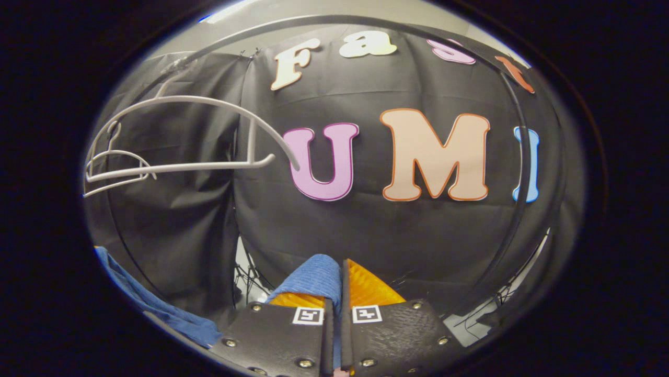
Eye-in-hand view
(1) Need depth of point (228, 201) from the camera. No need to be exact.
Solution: 0.71 m
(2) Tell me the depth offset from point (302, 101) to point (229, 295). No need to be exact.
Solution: 0.12 m
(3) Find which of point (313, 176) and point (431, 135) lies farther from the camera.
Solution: Point (313, 176)
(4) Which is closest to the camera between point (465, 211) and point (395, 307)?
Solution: Point (395, 307)
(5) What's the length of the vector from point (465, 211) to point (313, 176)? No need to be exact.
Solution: 0.54 m
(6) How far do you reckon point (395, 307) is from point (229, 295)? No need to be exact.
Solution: 1.11 m
